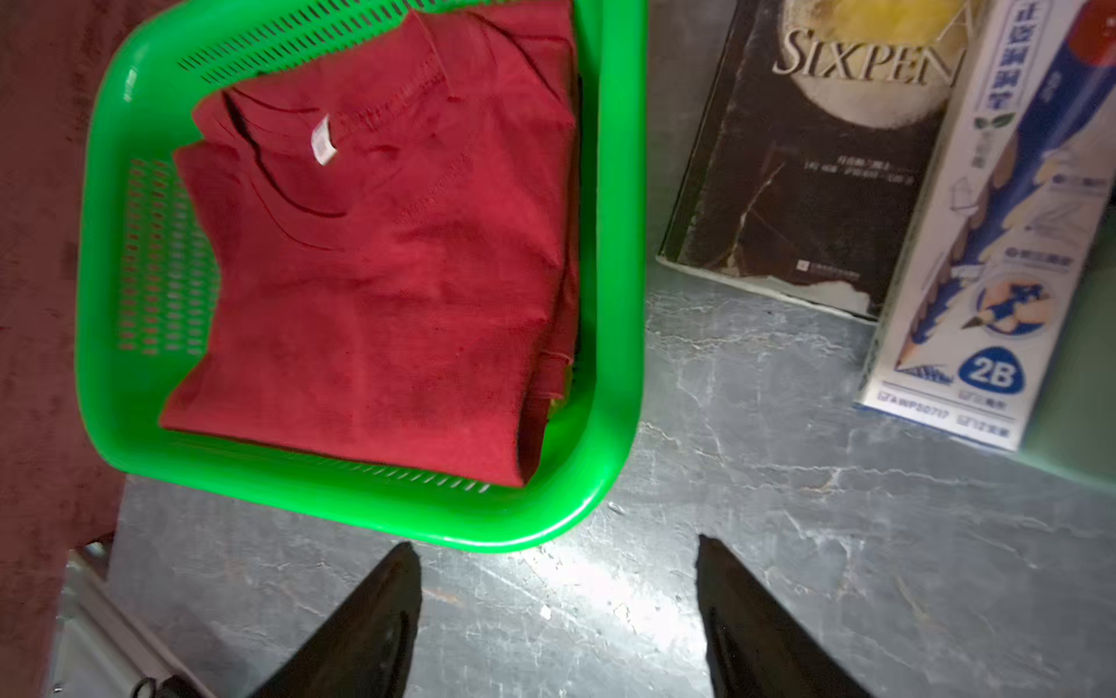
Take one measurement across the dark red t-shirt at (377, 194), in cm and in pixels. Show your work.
Physical size ≈ 22.5 cm
Edge pixels: (364, 460), (386, 34)
Size in the image = √((386 − 364)² + (460 − 34)²) = 427 px
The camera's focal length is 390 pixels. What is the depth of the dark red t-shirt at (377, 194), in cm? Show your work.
Distance = focal length × physical size ÷ size in the image = 390 × 22.5 ÷ 427 = 20.6 cm
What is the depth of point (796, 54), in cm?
19.4
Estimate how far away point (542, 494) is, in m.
0.154
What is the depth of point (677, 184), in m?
0.227
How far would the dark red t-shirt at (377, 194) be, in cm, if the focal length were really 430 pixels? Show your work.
Distance = focal length × physical size ÷ size in the image = 430 × 22.5 ÷ 427 = 22.7 cm
